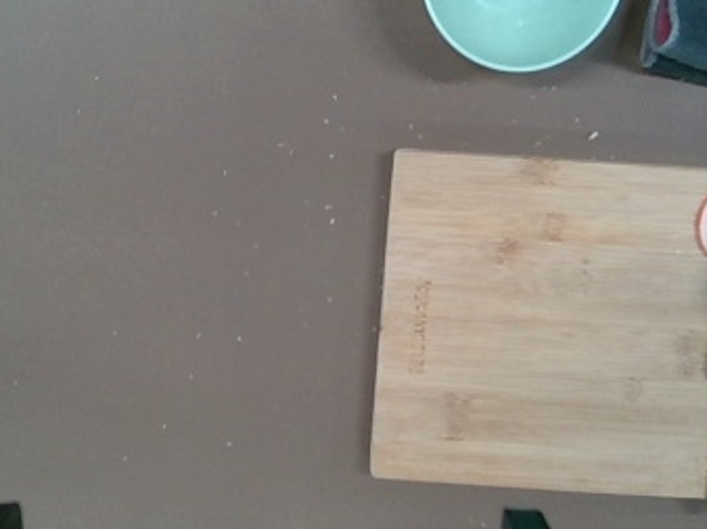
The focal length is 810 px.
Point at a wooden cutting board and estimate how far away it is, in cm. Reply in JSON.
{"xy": [553, 291], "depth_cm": 55.2}
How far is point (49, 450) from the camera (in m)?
0.606
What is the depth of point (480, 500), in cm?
60.2
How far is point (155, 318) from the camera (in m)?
0.582
